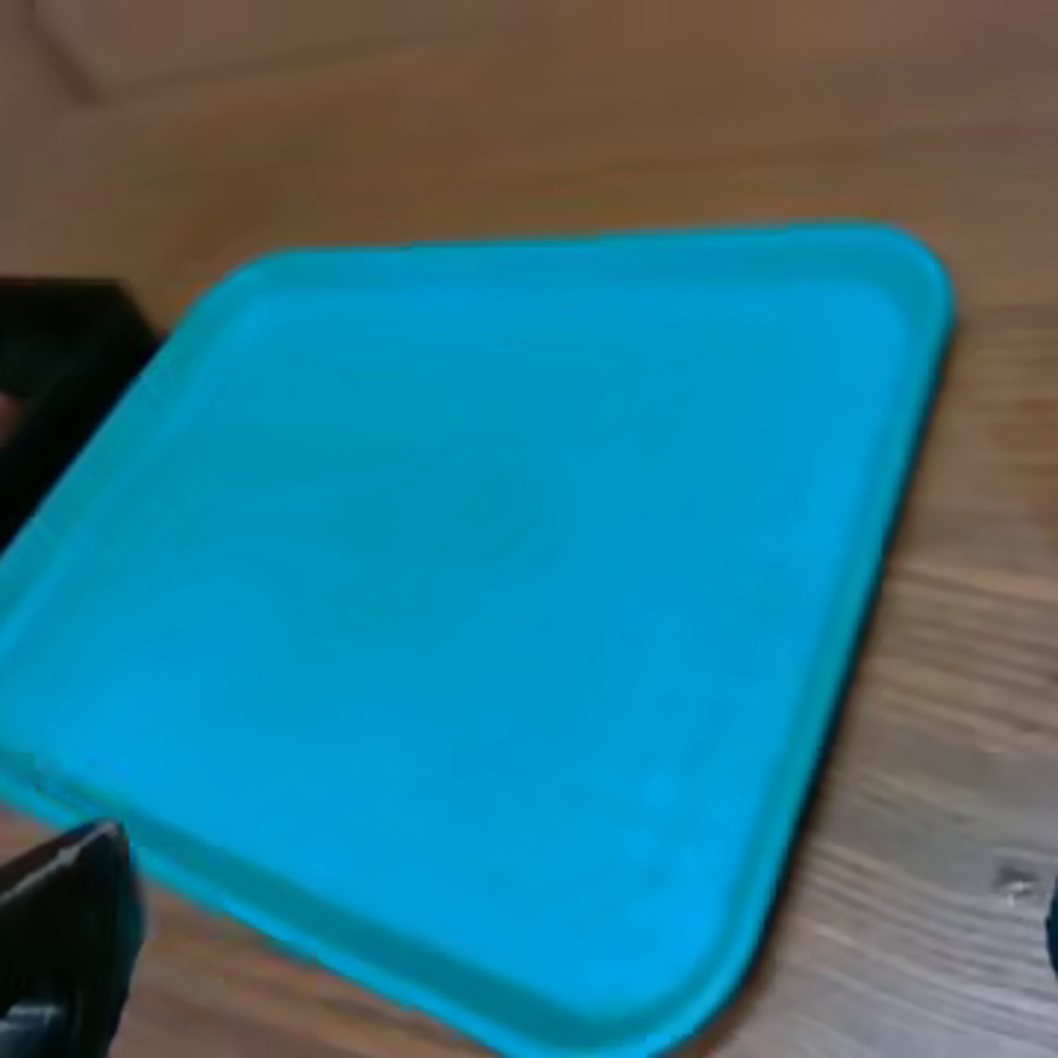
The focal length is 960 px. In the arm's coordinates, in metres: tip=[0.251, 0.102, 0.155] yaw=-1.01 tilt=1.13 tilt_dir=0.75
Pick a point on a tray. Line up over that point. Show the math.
Tray: pixel (456, 592)
Going straight down, the gripper lands: below the image
Error right in the image: about -0.119 m
Error up in the image: about 0.167 m
Image right, in the arm's axes = (cos(yaw), sin(yaw)) = (cos(-1.01), sin(-1.01)) = (0.532, -0.847)
Image up, in the arm's axes = (-sin(yaw), cos(yaw)) = (0.847, 0.532)
Move = error right * image right + error up * image up = -0.119 * (0.532, -0.847) + 0.167 * (0.847, 0.532) = (0.078, 0.190) m
Target = tip + move = (0.251, 0.102) + (0.078, 0.190) = (0.329, 0.292) m
Length of the move = sqrt(0.078^2 + 0.190^2) = 0.205 m
Lined up to begin with (within 0.02 m)? 0.205 >= 0.02, so no
